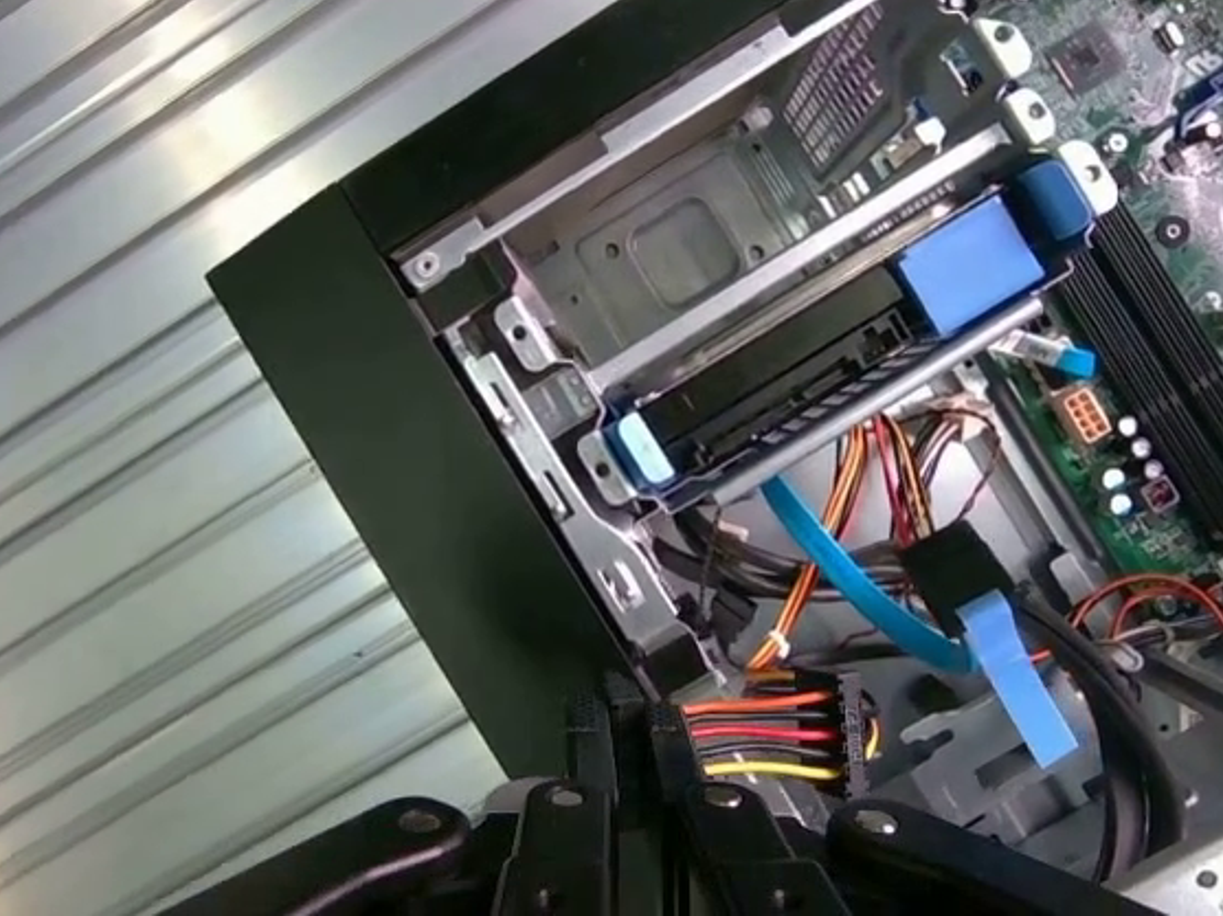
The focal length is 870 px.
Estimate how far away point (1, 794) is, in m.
0.375
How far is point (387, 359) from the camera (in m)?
0.183
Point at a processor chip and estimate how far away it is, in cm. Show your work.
Position in the image: (1087, 58)
Edge pixels: (1061, 76), (1113, 42)
Size in the image = sqrt((1113 - 1061)^2 + (76 - 42)^2) = 62 px
Actual size: about 2.3 cm
Depth = focal length * actual size / size in the image = 870 * 2.3 / 62 = 32.3 cm
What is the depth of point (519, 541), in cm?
18.2
